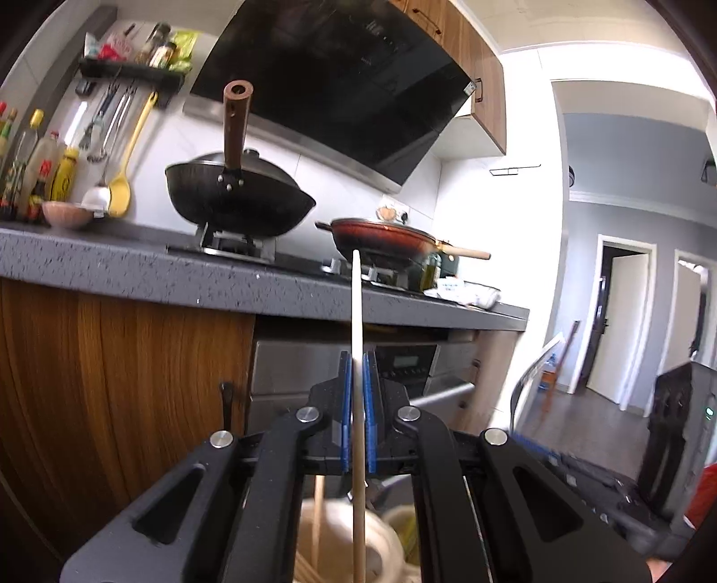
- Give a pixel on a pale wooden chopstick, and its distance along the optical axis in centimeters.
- (356, 305), 14.8 cm
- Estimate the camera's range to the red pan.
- 69.9 cm
